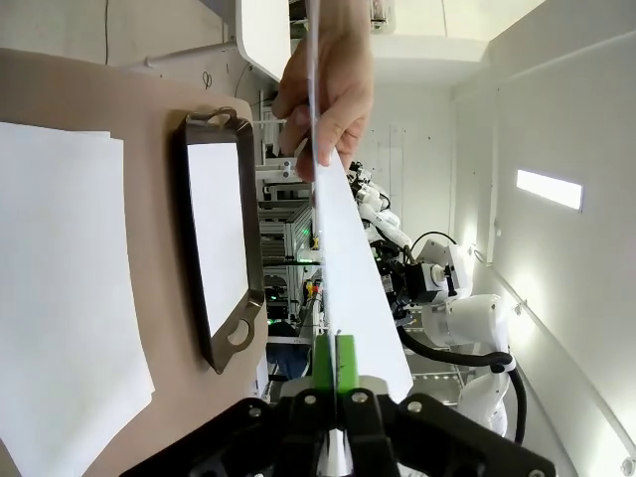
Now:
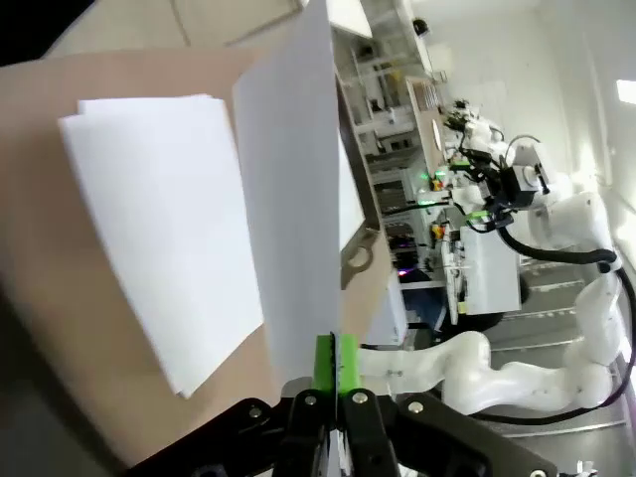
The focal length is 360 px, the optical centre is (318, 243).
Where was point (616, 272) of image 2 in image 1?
[508, 372]
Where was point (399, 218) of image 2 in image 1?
[275, 271]
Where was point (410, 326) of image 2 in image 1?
[270, 378]
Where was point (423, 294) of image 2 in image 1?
[288, 349]
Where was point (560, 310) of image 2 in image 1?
[424, 374]
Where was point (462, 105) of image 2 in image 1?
[356, 168]
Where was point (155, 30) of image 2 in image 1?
[79, 23]
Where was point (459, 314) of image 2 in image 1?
hidden
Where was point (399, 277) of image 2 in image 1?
[266, 329]
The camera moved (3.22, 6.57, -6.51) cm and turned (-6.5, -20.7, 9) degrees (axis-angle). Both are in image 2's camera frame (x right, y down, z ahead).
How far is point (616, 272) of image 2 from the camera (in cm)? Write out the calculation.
In image 1: (508, 372)
Lens distortion: too large to triangulate
Estimated depth ≈ 56.2 cm
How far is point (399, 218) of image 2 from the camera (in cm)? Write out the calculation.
In image 1: (275, 271)
Lens distortion: small
With the camera's turn undone = (275, 271) rotated by (6.5, 20.7, -9) degrees = (408, 226)
Disparity in x = 408 - 399 = 9 px, too small to triangulate
Estimated depth ≈ 241.9 cm
